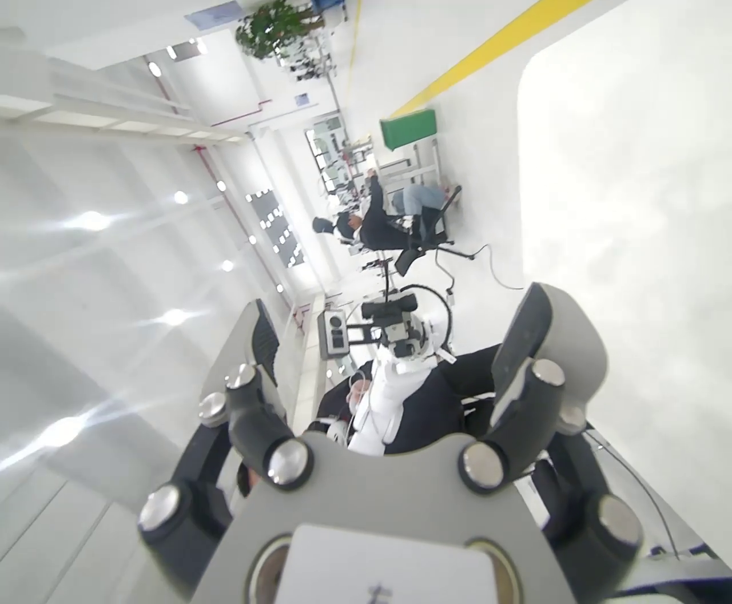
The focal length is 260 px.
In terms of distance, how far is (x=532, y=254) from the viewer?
0.466m

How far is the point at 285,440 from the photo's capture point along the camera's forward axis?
0.066m

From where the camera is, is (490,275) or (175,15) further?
(175,15)

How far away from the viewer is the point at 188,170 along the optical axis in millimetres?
5170

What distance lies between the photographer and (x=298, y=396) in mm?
5831

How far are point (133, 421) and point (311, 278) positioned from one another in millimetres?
4525

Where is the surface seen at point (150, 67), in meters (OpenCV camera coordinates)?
(-4.662, -4.215, 4.991)

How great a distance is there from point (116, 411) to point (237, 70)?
21.371ft

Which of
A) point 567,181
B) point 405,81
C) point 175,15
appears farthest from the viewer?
point 175,15

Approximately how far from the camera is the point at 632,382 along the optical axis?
342 mm

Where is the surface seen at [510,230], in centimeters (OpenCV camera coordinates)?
(80.7, -34.3, 166.8)

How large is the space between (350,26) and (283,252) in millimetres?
4881

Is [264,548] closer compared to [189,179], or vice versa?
[264,548]

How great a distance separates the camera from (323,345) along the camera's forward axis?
0.352 meters

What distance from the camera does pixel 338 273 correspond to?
7.280 meters

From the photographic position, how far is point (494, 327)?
2.410 metres

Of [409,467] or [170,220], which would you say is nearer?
[409,467]

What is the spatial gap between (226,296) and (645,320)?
6.087 meters

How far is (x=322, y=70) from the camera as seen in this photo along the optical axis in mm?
5516

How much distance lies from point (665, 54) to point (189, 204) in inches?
253.12

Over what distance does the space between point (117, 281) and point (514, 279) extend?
4932 mm

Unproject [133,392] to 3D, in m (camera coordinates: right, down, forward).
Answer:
(-3.365, 1.449, 3.372)

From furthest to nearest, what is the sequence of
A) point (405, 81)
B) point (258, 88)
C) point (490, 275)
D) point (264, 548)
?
point (258, 88)
point (405, 81)
point (490, 275)
point (264, 548)
